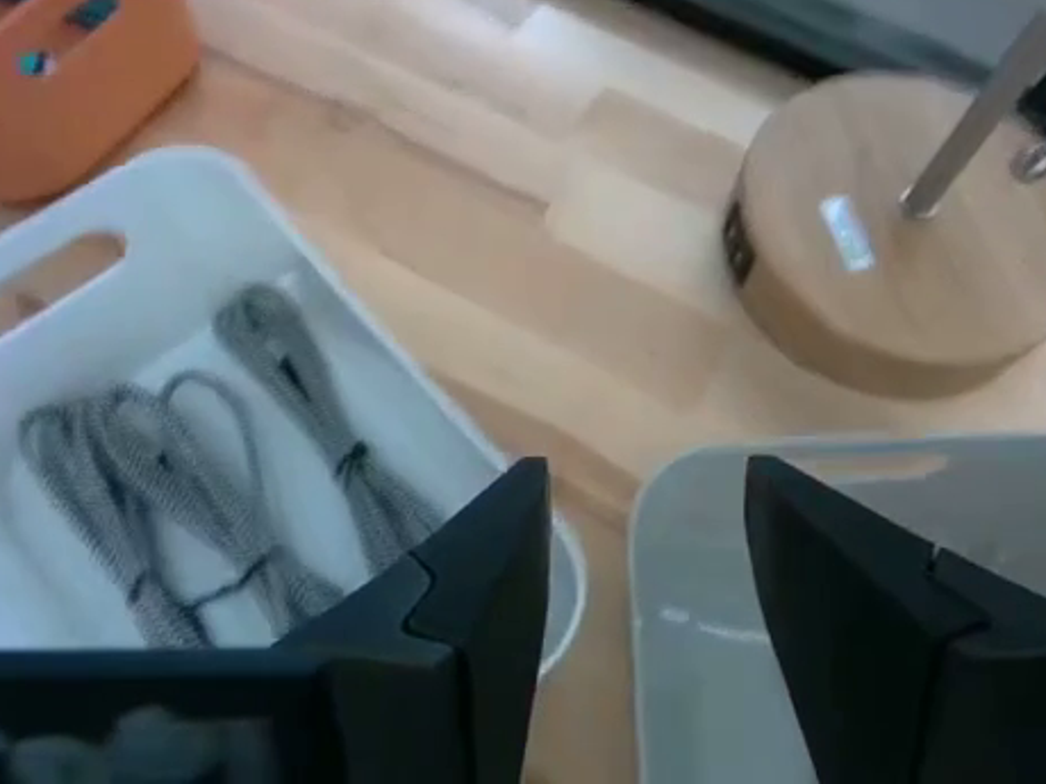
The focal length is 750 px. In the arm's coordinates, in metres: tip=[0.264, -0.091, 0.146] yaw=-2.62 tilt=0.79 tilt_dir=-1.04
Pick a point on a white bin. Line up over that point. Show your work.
White bin: at (10, 582)
Going straight down, the gripper lands at: (641, 591)
Error right in the image ≈ -0.198 m
Error up in the image ≈ 0.007 m
Image right, in the arm's axes = (cos(yaw), sin(yaw)) = (cos(-2.62), sin(-2.62)) = (-0.867, -0.498)
Image up, in the arm's axes = (-sin(yaw), cos(yaw)) = (0.498, -0.867)
Move = error right × image right + error up × image up = -0.198 × (-0.867, -0.498) + 0.007 × (0.498, -0.867) = (0.175, 0.093) m
Target = tip + move = (0.264, -0.091) + (0.175, 0.093) = (0.439, 0.002) m
Length of the move = √(0.175² + 0.093²) = 0.198 m
Lined up to begin with (within 0.02 m)? 0.198 ≥ 0.02, so no
